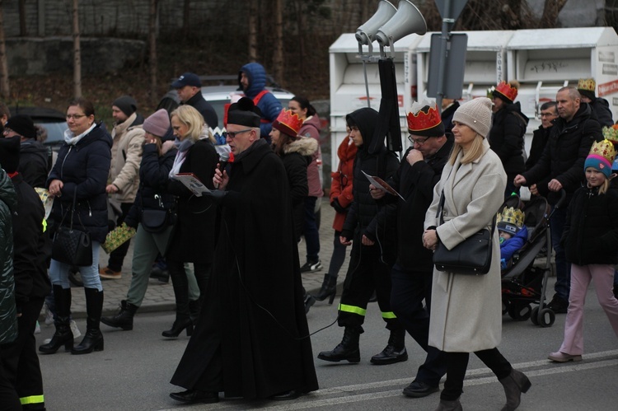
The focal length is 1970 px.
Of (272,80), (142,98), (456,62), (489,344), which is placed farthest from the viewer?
(142,98)

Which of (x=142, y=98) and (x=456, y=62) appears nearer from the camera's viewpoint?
(x=456, y=62)

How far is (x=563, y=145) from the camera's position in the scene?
1848 centimetres

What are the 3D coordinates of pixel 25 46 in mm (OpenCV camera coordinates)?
(-6528, -3668, 45386)

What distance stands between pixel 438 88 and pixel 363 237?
5.14 metres

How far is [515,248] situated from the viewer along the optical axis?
675 inches

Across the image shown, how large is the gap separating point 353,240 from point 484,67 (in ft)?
45.9

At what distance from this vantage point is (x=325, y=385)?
44.2 feet

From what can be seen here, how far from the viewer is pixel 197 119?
53.6 ft

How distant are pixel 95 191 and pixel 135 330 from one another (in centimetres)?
225

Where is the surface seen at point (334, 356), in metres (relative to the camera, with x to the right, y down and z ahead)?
(0.19, 1.12, 14.55)

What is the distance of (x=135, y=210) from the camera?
57.2 feet

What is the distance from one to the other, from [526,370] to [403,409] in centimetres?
203

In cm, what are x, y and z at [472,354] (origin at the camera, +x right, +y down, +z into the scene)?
(125, 114, 1499)

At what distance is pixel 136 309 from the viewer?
17.4 metres

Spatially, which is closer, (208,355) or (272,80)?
(208,355)

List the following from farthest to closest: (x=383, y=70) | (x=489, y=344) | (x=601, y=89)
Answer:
(x=601, y=89), (x=383, y=70), (x=489, y=344)

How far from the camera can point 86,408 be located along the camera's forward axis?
12.7m

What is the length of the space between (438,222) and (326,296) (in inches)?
297

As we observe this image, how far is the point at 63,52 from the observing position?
45.6 meters

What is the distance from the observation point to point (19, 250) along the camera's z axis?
37.8 ft

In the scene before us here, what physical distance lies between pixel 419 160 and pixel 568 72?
14.6 m

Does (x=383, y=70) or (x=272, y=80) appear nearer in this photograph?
(x=383, y=70)
